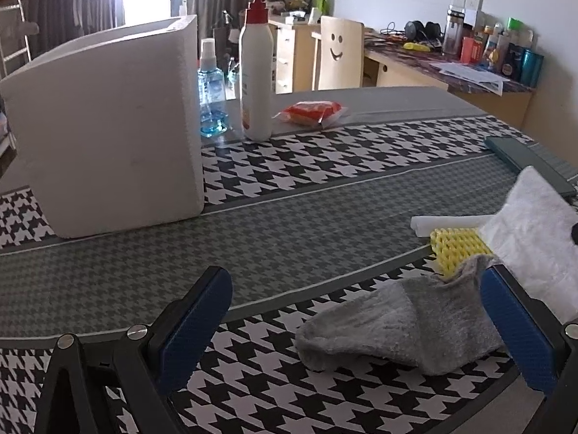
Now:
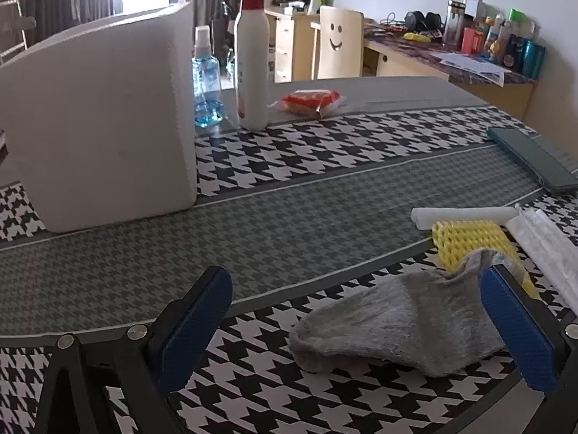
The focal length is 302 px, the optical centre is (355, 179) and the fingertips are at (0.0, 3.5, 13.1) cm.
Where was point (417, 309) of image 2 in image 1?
[416, 311]
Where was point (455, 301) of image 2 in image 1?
[453, 303]
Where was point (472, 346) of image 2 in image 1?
[468, 345]
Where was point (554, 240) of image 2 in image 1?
[550, 246]
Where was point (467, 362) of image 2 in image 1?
[463, 362]
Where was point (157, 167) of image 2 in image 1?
[167, 176]
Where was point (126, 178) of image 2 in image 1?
[136, 186]
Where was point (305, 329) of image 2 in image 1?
[310, 329]
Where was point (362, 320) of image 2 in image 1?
[365, 322]
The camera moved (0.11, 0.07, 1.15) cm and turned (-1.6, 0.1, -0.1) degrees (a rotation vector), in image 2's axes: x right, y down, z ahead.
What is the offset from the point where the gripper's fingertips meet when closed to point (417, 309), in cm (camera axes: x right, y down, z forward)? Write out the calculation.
Match in image 1: (416, 311)
Lens distortion: too large to triangulate
Estimated depth: about 17.1 cm
Right of the camera: about 3.8 cm
Down from the camera: about 8.0 cm
Offset = (right, down, depth) - fingertips = (3.8, 8.0, 17.1) - (0.0, 3.5, 13.1) = (3.8, 4.5, 4.0) cm
Would closing now pinch that exact spot? no
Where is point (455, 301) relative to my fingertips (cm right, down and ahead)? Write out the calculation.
Match in image 1: (453, 303)
Lens distortion: too large to triangulate
Estimated depth: about 17.8 cm
Right of the camera: about 6.6 cm
Down from the camera: about 7.9 cm
Offset = (right, down, depth) - fingertips = (6.6, 7.9, 17.8) - (0.0, 3.5, 13.1) = (6.6, 4.4, 4.7) cm
Would closing now pinch that exact spot? no
